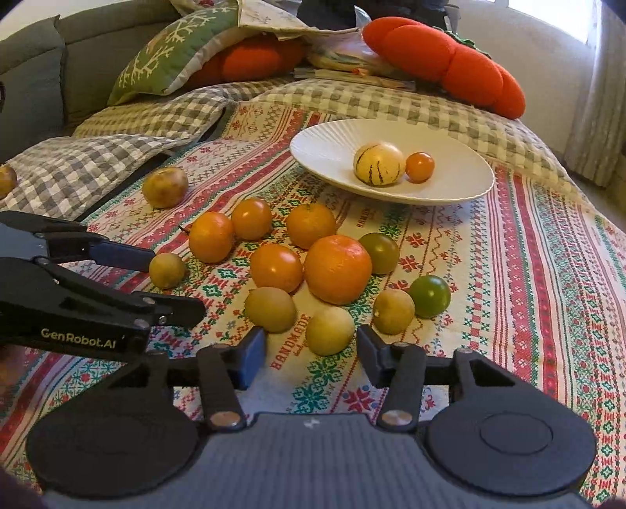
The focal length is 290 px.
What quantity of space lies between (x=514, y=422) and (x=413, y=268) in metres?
0.17

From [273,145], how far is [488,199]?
29.9 cm

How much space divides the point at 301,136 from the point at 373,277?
0.19m

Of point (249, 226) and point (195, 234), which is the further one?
point (249, 226)

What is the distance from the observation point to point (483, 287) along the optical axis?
0.631 ft

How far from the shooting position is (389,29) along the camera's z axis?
0.40m

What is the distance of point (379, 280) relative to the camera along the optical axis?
0.20 meters

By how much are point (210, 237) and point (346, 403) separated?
0.14m

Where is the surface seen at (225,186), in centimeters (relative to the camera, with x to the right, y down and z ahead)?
(-9.4, -8.9, 30.7)

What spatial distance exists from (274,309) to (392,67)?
60.1 centimetres

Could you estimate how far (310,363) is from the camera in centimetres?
15.5

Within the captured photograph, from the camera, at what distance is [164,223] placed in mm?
259

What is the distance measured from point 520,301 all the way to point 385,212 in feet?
0.47

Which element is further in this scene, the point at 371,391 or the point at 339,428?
the point at 371,391

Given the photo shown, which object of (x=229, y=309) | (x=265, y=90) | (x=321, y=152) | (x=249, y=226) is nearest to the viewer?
(x=229, y=309)

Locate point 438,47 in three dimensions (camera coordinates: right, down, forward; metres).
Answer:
(0.221, -0.374, 0.358)

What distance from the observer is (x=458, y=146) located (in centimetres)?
29.6

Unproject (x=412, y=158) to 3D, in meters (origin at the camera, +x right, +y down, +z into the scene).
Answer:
(0.109, -0.114, 0.282)

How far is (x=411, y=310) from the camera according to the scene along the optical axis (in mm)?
158

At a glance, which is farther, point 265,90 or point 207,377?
point 265,90

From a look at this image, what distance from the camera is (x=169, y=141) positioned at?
355mm

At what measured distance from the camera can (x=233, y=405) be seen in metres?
0.06

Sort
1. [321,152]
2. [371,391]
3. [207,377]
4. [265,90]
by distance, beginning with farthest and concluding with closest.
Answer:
[265,90] → [321,152] → [371,391] → [207,377]
